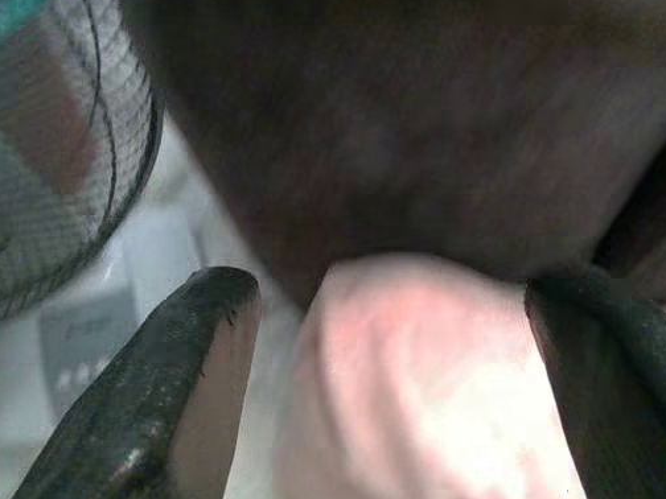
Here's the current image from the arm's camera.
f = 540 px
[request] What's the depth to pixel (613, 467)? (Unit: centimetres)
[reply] roughly 6.9 cm
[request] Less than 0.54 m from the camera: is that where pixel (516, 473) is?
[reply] yes
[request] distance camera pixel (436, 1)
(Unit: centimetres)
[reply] roughly 13.3 cm
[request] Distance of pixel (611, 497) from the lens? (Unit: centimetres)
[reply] roughly 7.0 cm
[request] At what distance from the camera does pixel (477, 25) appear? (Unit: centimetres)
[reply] roughly 14.0 cm
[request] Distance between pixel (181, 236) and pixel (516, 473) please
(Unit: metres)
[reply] roughly 0.476 m
